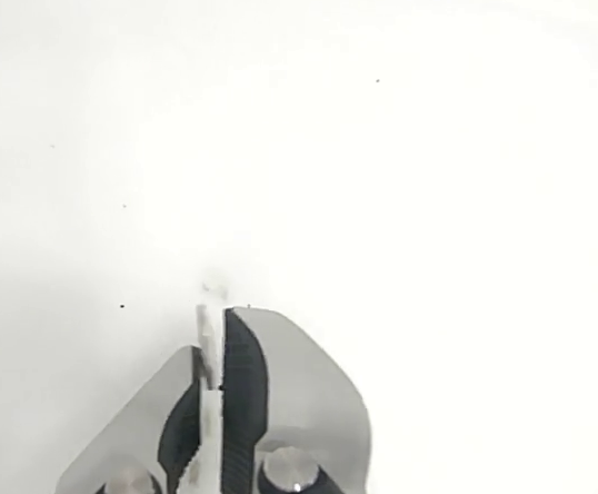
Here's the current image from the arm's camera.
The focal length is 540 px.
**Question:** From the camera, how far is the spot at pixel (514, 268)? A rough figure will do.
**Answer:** The camera sees the spot at pixel (514, 268) at a depth of 0.18 m.

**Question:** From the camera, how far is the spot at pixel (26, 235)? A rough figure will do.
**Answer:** The camera sees the spot at pixel (26, 235) at a depth of 0.13 m.

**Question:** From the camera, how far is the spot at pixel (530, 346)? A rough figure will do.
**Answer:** The camera sees the spot at pixel (530, 346) at a depth of 0.18 m.

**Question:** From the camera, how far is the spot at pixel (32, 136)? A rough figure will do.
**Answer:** The camera sees the spot at pixel (32, 136) at a depth of 0.13 m.

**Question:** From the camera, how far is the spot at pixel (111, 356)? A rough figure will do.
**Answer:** The camera sees the spot at pixel (111, 356) at a depth of 0.13 m.

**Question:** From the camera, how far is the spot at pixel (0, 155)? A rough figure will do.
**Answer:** The camera sees the spot at pixel (0, 155) at a depth of 0.13 m.

